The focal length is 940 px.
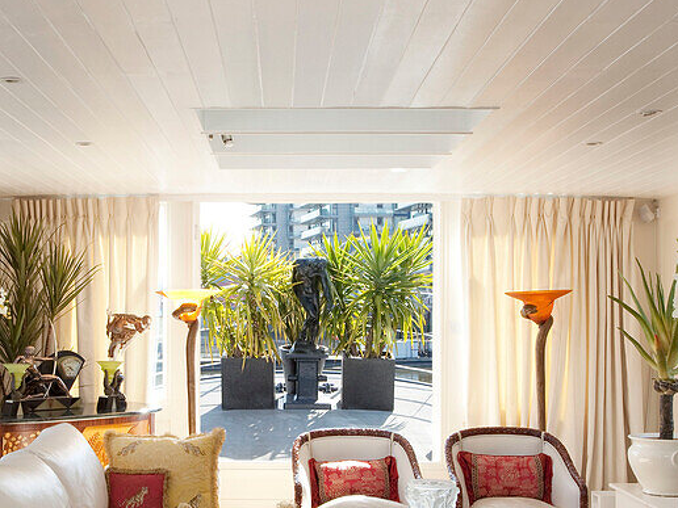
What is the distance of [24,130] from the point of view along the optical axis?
420 centimetres

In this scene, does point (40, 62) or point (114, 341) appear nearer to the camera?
point (40, 62)

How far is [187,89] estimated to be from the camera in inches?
139

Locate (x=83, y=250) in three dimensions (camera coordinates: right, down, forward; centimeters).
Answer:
(-183, -3, 662)

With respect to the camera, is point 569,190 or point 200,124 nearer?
point 200,124

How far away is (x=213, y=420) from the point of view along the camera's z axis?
25.2ft

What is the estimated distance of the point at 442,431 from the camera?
6978 millimetres

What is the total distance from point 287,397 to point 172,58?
5130mm

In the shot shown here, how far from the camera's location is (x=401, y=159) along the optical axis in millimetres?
4636

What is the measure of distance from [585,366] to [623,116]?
311cm

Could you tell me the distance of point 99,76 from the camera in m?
3.29

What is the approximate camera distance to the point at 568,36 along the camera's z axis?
294cm

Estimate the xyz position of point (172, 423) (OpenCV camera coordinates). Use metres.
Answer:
(-1.22, 1.24, 6.73)

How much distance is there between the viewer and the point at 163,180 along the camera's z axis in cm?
594

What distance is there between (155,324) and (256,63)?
395 centimetres

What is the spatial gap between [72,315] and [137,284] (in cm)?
51

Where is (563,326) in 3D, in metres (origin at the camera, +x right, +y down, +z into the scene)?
(1.61, 0.53, 6.85)

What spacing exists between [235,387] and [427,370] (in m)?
1.62

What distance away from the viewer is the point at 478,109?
3.91m

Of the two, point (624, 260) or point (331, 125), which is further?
point (624, 260)

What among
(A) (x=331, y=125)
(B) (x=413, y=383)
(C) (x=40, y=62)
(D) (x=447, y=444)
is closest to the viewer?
(C) (x=40, y=62)

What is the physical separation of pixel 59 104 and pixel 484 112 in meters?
1.71

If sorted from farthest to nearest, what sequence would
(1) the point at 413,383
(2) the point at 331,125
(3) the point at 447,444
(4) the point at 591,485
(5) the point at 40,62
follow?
(1) the point at 413,383
(4) the point at 591,485
(3) the point at 447,444
(2) the point at 331,125
(5) the point at 40,62
